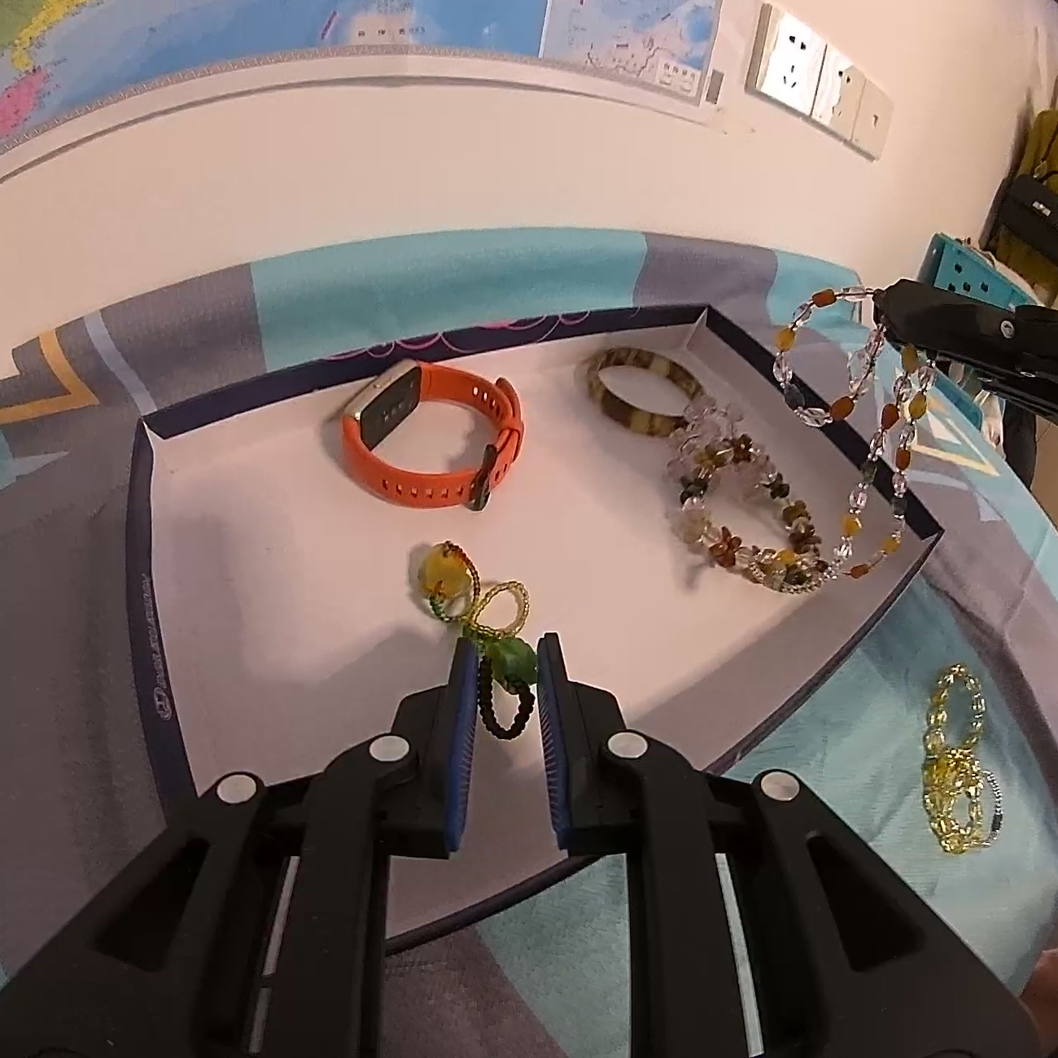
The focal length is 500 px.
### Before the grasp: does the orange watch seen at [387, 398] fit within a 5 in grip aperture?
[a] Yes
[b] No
a

